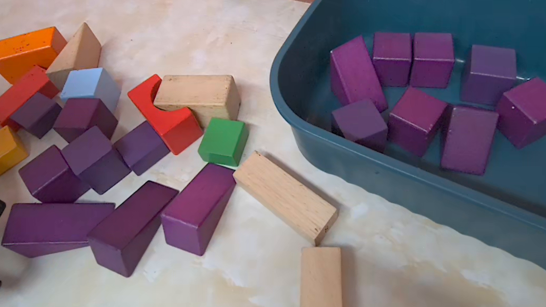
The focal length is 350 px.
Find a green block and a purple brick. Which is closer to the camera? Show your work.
Green block: at (225, 135), depth ≈ 27.4 cm
Purple brick: at (191, 218), depth ≈ 23.0 cm
Depths: 23.0 < 27.4
Closer: purple brick
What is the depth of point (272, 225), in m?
0.247
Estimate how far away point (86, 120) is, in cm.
27.9
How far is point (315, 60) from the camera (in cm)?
28.2
